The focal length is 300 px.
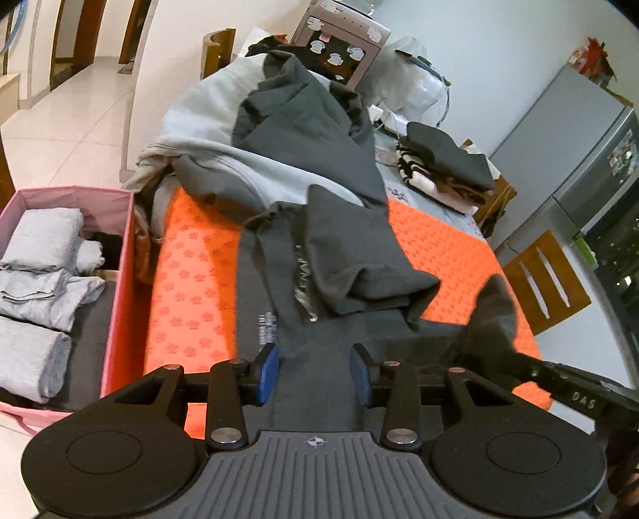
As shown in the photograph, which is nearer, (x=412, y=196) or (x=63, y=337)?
(x=63, y=337)

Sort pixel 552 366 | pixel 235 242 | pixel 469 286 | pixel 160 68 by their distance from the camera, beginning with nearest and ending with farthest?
pixel 552 366 < pixel 235 242 < pixel 469 286 < pixel 160 68

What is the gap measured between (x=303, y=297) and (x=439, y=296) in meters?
0.295

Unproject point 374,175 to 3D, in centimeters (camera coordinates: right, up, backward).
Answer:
(9.8, 17.0, -47.1)

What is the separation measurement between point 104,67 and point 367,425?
11.918ft

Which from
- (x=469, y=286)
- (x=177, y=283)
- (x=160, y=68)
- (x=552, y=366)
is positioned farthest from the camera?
(x=160, y=68)

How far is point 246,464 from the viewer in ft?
0.168

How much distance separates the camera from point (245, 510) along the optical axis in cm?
3.9

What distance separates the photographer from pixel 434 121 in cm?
101.7

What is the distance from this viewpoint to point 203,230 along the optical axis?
1.171ft

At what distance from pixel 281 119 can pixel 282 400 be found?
0.371 m

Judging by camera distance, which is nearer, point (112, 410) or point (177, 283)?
point (112, 410)

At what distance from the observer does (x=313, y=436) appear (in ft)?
0.202

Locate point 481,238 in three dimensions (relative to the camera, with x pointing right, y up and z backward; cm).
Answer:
(50.2, 12.0, -80.5)

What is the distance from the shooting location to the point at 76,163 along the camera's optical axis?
121.0 centimetres

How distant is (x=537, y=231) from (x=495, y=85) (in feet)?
2.679

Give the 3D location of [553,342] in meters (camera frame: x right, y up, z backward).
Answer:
(1.549, -0.420, -1.464)

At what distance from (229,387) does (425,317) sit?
42.0 centimetres

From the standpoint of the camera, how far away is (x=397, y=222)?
0.592 meters

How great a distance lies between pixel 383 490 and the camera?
1.75 inches

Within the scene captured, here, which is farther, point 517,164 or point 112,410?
point 517,164

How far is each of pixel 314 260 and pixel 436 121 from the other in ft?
3.413

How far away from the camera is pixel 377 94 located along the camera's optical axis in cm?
97.4
